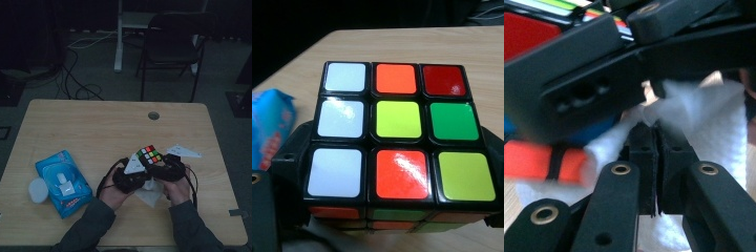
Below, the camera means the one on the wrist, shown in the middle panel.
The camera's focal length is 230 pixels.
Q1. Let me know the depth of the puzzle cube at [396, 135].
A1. Depth: 7.8cm.

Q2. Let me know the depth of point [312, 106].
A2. Depth: 38.0cm.

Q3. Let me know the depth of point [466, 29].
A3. Depth: 41.5cm.

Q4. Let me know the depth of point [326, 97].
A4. Depth: 8.8cm.

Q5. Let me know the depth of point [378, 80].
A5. Depth: 9.2cm.

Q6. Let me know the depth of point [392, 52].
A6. Depth: 43.7cm.

